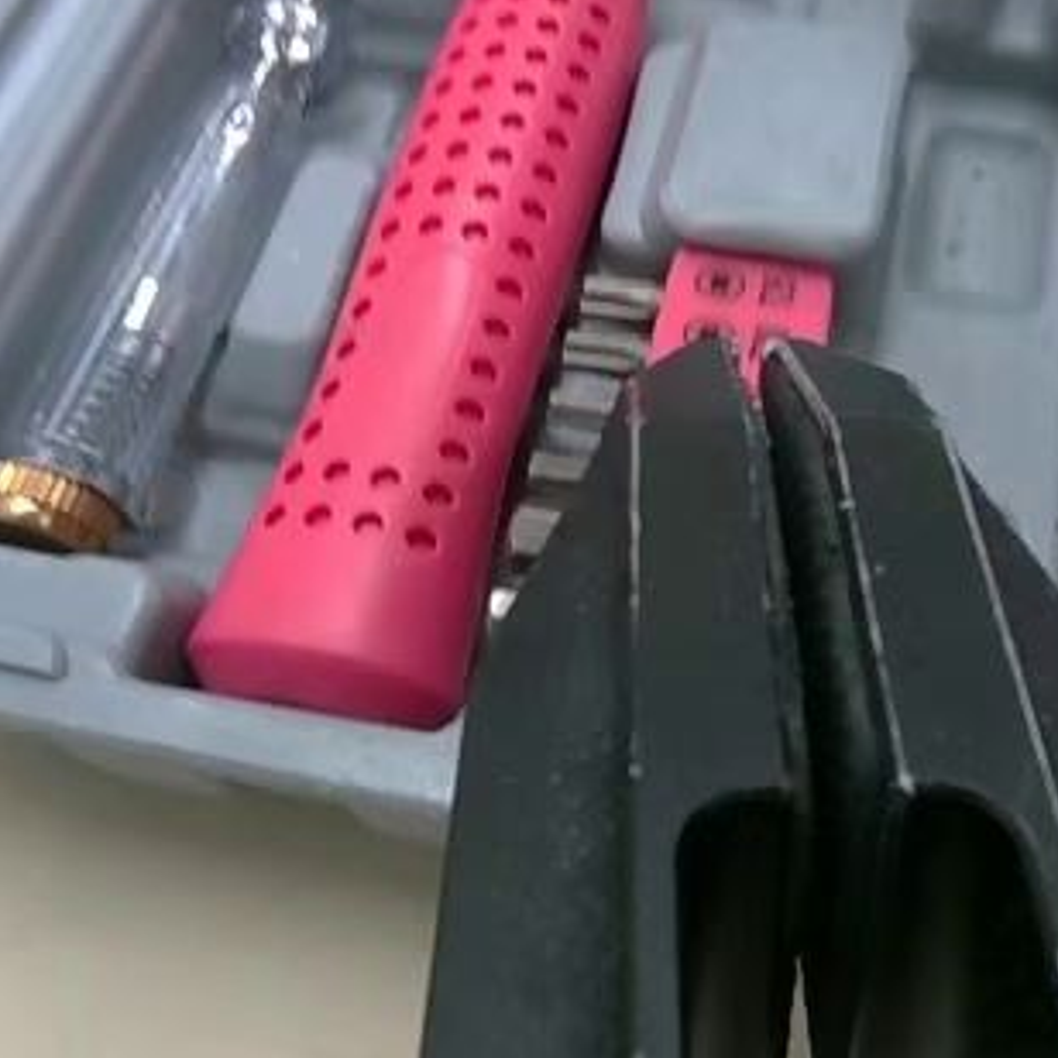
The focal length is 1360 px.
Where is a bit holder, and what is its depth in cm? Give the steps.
Location: (733, 290)
Edge pixels: (660, 307), (825, 340)
Apparent size = sqrt((825 - 660)**2 + (340 - 307)**2) = 168 px
Real size ~ 1.5 cm
Depth = focal length * real size / apparent size = 1360 * 1.5 / 168 = 12.1 cm
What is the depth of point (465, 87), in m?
0.135
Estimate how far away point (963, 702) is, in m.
0.062
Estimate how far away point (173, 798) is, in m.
0.116
